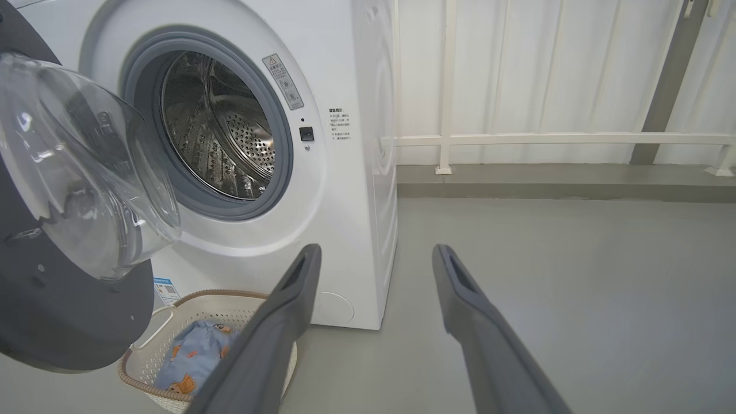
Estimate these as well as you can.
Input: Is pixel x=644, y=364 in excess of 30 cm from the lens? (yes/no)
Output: Yes.
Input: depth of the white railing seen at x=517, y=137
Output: 114.7 cm.
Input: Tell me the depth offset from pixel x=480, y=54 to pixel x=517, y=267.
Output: -26.9 cm.
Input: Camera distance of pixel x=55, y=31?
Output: 43.1 cm.
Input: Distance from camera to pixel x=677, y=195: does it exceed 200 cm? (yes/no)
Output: No.
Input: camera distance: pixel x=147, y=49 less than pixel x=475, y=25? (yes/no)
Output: Yes.
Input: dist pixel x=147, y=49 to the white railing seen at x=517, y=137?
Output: 118.3 cm.
